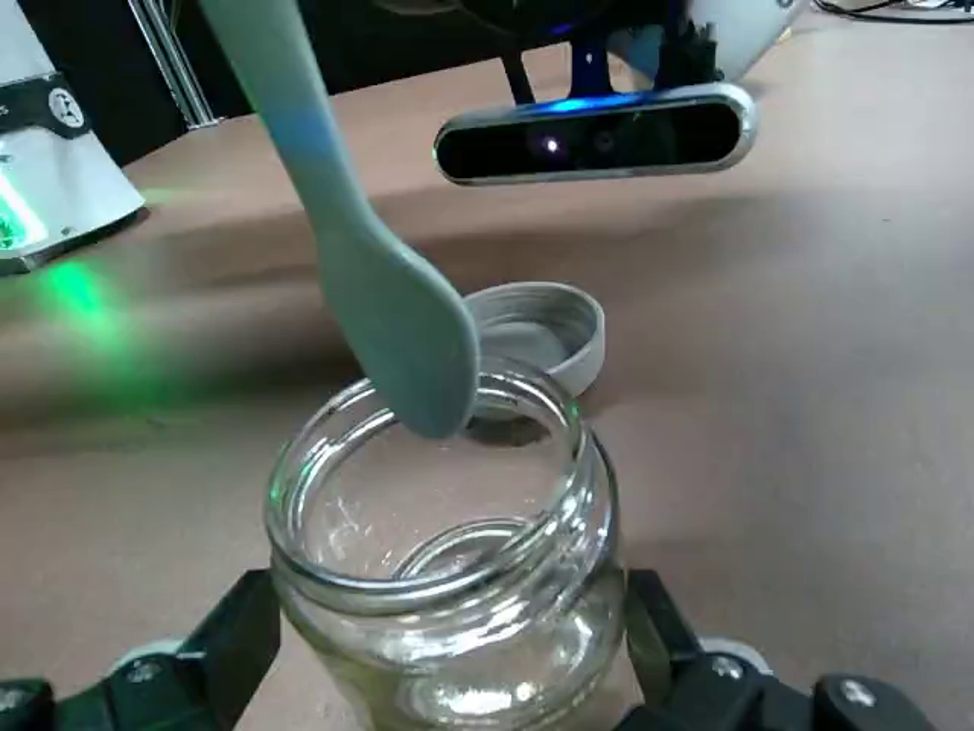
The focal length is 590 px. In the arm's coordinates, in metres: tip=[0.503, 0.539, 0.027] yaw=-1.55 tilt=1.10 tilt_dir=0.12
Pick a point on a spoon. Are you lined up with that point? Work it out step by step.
Spoon: pixel (358, 258)
Going straight down, the gripper lands at: (477, 631)
Error right in the picture ≈ -0.001 m
Error up in the picture ≈ 0.013 m
Picture right, in the arm's axes = (cos(yaw), sin(yaw)) = (cos(-1.55), sin(-1.55)) = (0.021, -1.000)
Picture up, in the arm's axes = (-sin(yaw), cos(yaw)) = (1.000, 0.021)
Move = error right × picture right + error up × picture up = -0.001 × (0.021, -1.000) + 0.013 × (1.000, 0.021) = (0.013, 0.001) m
Goal = tip + move = (0.503, 0.539) + (0.013, 0.001) = (0.516, 0.540) m
Distance to move = √(0.013² + 0.001²) = 0.013 m
Lined up (within 0.02 m)? 0.013 < 0.02, so yes
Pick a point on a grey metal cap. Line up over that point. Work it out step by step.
Grey metal cap: pixel (533, 332)
Going straight down, the gripper lands at: (477, 631)
Error right in the picture ≈ 0.027 m
Error up in the picture ≈ 0.144 m
Picture right, in the arm's axes = (cos(yaw), sin(yaw)) = (cos(-1.55), sin(-1.55)) = (0.021, -1.000)
Picture up, in the arm's axes = (-sin(yaw), cos(yaw)) = (1.000, 0.021)
Move = error right × picture right + error up × picture up = 0.027 × (0.021, -1.000) + 0.144 × (1.000, 0.021) = (0.145, -0.024) m
Goal = tip + move = (0.503, 0.539) + (0.145, -0.024) = (0.648, 0.515) m
Distance to move = √(0.145² + (-0.024)²) = 0.147 m
Lined up before moving (within 0.02 m)? 0.147 ≥ 0.02, so no
